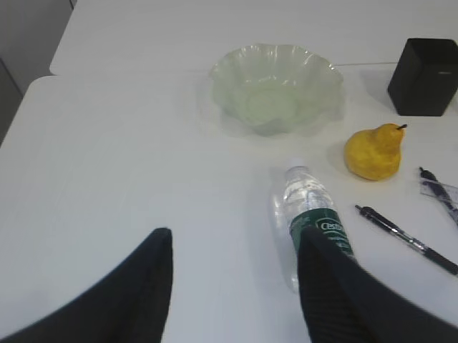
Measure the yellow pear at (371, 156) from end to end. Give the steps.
True size ≈ 7.1 cm
Opposite edges: (368, 178), (377, 128)
Apparent size = √((377 − 368)² + (178 − 128)²) = 51 px
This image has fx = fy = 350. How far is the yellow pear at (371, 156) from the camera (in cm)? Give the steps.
Distance from the camera = focal length × true size ÷ apparent size = 350 × 7.1 ÷ 51 = 48.7 cm
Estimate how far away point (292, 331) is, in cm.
37.1
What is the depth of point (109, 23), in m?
0.781
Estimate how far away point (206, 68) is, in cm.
67.5
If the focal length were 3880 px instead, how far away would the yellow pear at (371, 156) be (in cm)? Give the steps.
Distance from the camera = focal length × true size ÷ apparent size = 3880 × 7.1 ÷ 51 = 540.2 cm
